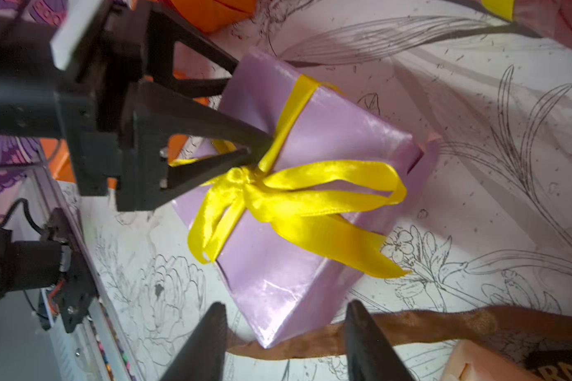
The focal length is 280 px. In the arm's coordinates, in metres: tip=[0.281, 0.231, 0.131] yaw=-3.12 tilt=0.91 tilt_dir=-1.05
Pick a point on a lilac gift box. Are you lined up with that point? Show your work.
Lilac gift box: at (289, 287)
Spot straight below the gripper: (376, 285)
Gap right in the picture ≈ -0.026 m
Gap up in the picture ≈ 0.004 m
Picture right, in the arm's axes = (cos(yaw), sin(yaw)) = (cos(-3.12), sin(-3.12)) = (-1.000, -0.022)
Picture up, in the arm's axes = (-sin(yaw), cos(yaw)) = (0.022, -1.000)
Move = gap right × picture right + gap up × picture up = -0.026 × (-1.000, -0.022) + 0.004 × (0.022, -1.000) = (0.026, -0.003) m
New position = tip + move = (0.281, 0.231) + (0.026, -0.003) = (0.307, 0.228) m
Distance to move = √(0.026² + (-0.003)²) = 0.026 m
Lined up (within 0.02 m)? 0.026 ≥ 0.02, so no
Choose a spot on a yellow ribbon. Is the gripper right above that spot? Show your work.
Yellow ribbon: at (300, 212)
Spot straight below the gripper: (376, 285)
Gap right in the picture ≈ -0.012 m
Gap up in the picture ≈ 0.038 m
Picture right, in the arm's axes = (cos(yaw), sin(yaw)) = (cos(-3.12), sin(-3.12)) = (-1.000, -0.022)
Picture up, in the arm's axes = (-sin(yaw), cos(yaw)) = (0.022, -1.000)
Move = gap right × picture right + gap up × picture up = -0.012 × (-1.000, -0.022) + 0.038 × (0.022, -1.000) = (0.013, -0.038) m
New position = tip + move = (0.281, 0.231) + (0.013, -0.038) = (0.294, 0.193) m
Distance to move = √(0.013² + (-0.038)²) = 0.040 m
Lined up (within 0.02 m)? 0.040 ≥ 0.02, so no
